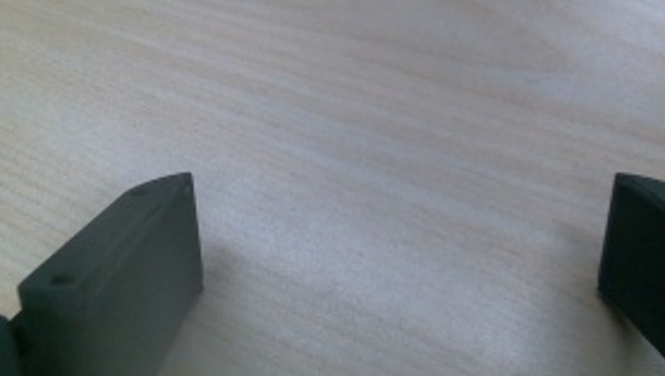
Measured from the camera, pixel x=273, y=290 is 0.11 metres away.
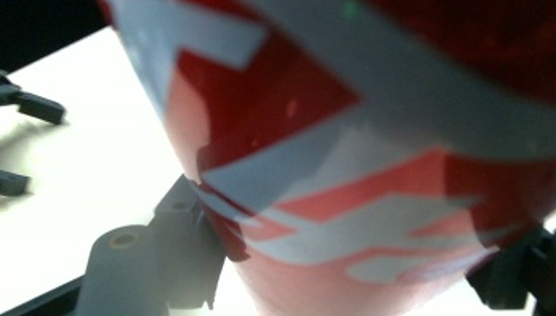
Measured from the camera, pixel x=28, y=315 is 0.07 metres away.
